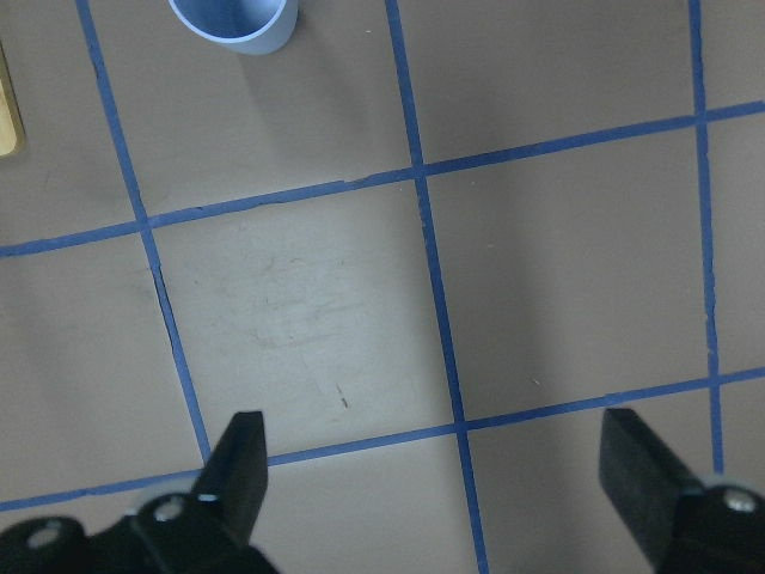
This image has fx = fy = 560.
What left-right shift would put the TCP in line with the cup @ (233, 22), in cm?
14.4 cm to the left.
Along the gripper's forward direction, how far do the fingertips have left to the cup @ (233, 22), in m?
0.321 m.
